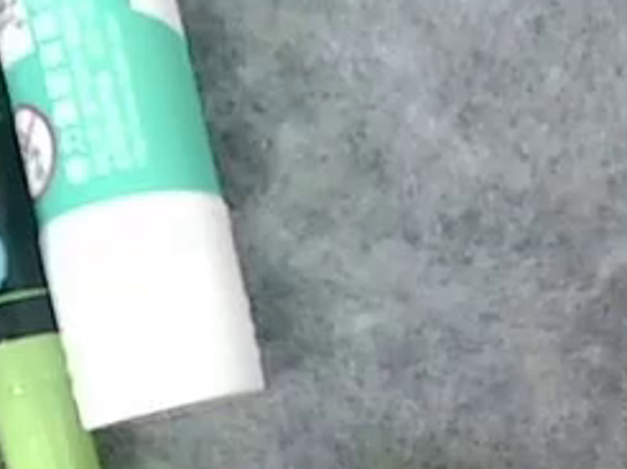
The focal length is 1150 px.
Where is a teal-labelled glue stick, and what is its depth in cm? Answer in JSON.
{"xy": [138, 245], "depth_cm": 11.6}
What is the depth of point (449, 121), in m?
0.141
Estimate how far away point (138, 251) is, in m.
0.116
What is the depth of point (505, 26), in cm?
14.3
